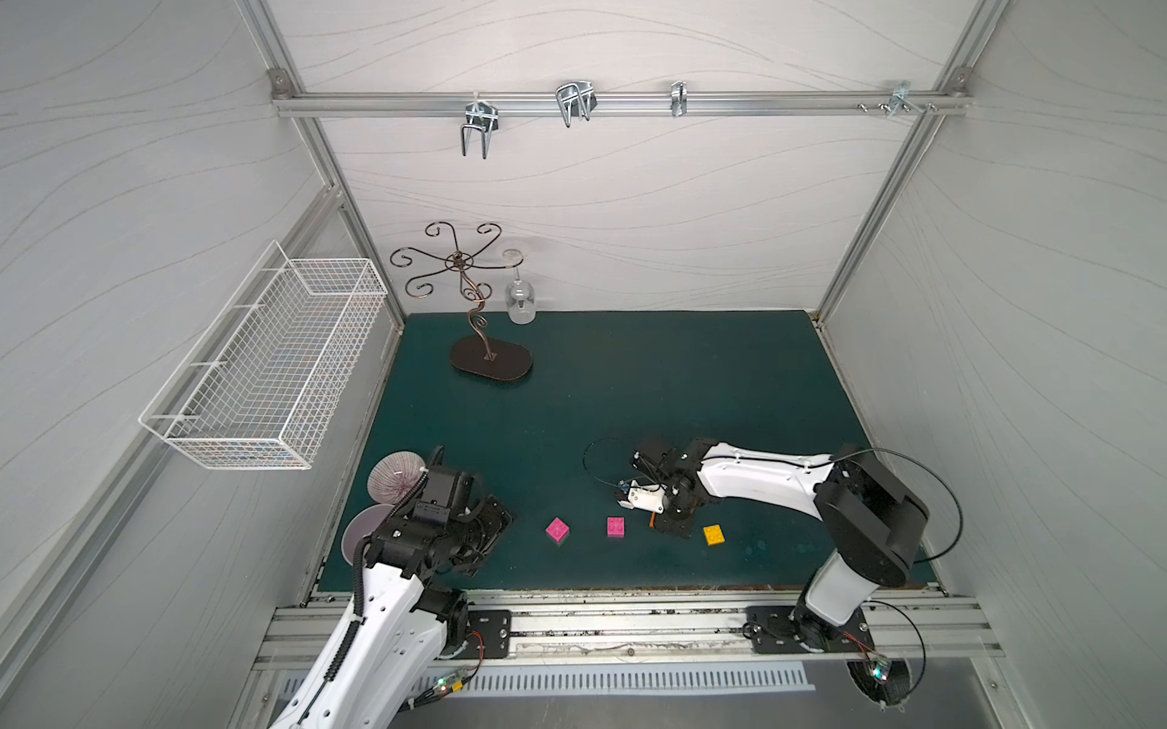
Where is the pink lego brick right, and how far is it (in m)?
(615, 526), 0.853 m
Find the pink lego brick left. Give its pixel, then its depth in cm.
(558, 530), 82.5 cm
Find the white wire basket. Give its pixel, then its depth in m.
(262, 388), 0.692 m
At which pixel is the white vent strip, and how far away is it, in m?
(476, 680), 0.712 m
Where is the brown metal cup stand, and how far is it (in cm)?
(481, 356), 111.6 cm
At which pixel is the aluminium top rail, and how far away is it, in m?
(284, 104), 0.788 m
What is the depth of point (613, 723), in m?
0.68
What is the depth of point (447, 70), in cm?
79.1
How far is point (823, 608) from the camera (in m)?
0.63
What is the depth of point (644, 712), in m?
0.69
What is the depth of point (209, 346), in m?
0.64
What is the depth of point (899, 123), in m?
0.90
